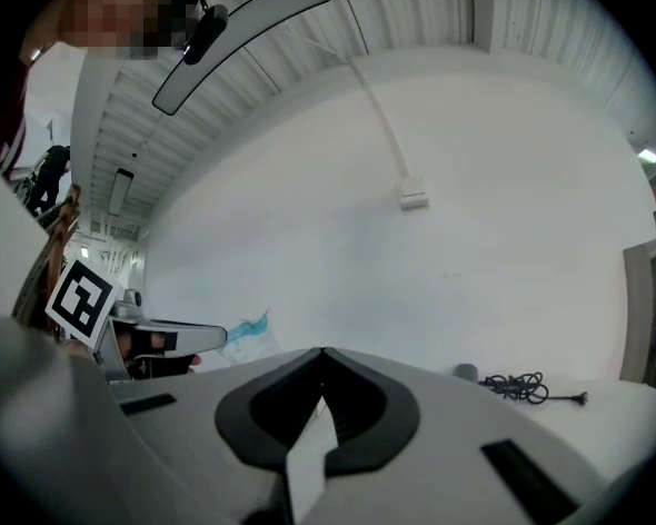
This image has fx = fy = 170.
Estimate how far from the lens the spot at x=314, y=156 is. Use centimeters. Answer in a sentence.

Seen from the camera, the spot at x=314, y=156 lies at a depth of 67.0 centimeters.

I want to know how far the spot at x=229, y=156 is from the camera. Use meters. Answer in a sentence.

The z-distance from the camera to the spot at x=229, y=156 is 0.984 meters.

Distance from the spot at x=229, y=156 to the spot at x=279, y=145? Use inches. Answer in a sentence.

The distance of the spot at x=279, y=145 from the spot at x=229, y=156 is about 20.2 inches.

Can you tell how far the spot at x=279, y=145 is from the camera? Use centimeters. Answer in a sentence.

The depth of the spot at x=279, y=145 is 77.7 centimeters.

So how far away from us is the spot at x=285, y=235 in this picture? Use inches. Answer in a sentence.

The spot at x=285, y=235 appears at a camera distance of 25.9 inches.

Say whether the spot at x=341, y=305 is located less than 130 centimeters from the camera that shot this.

Yes

